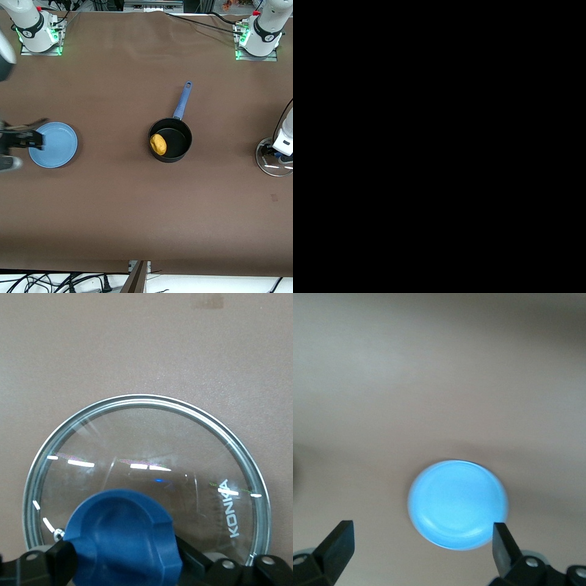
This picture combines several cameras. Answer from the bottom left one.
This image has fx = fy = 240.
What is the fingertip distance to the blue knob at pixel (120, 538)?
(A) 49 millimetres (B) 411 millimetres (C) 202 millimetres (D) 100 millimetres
A
